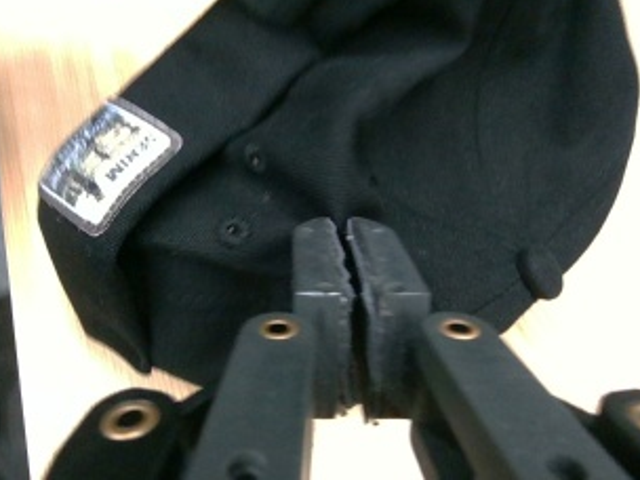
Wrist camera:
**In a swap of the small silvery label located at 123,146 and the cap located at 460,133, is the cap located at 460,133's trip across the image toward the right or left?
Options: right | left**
left

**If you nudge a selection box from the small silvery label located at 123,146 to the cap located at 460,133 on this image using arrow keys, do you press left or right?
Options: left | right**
right

